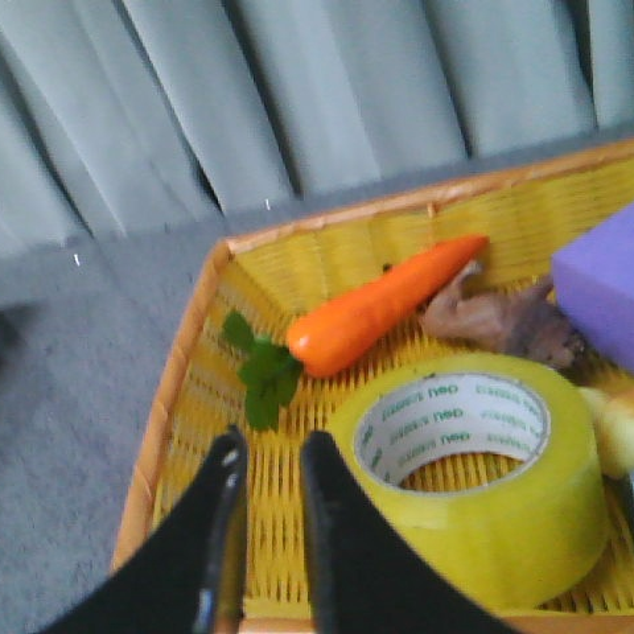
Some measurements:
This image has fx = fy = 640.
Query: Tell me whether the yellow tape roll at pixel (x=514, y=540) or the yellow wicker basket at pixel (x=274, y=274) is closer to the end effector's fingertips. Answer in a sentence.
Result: Considering the yellow tape roll at pixel (x=514, y=540) and the yellow wicker basket at pixel (x=274, y=274), the one nearest the gripper tips turns out to be the yellow tape roll.
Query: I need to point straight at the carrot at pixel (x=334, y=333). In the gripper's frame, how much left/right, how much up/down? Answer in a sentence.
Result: In gripper coordinates, pointing the fingers straight at the carrot at pixel (x=334, y=333) calls for a shift of 1.8 in right and 3.1 in down.
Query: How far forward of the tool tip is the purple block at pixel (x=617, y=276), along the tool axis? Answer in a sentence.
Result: The forward offset of the purple block at pixel (x=617, y=276) from the gripper's fingertips along the gripper's pointing direction is 7.5 in.
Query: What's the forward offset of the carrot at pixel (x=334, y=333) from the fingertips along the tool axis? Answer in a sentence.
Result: The along-axis distance from the fingertips to the carrot at pixel (x=334, y=333) works out to 9.9 in.
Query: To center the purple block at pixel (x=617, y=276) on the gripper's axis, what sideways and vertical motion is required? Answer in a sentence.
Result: Aligning the claw with the purple block at pixel (x=617, y=276) in the end effector's frame takes 6.6 in right and 1.0 in down.
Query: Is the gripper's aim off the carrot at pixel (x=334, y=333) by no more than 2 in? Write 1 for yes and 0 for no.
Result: 0
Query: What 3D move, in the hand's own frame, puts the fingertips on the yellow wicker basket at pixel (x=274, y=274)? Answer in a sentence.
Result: In the gripper's own frame, the offset from the fingertips to the yellow wicker basket at pixel (x=274, y=274) is 0.5 in right, 2.7 in down and 13.2 in forward.
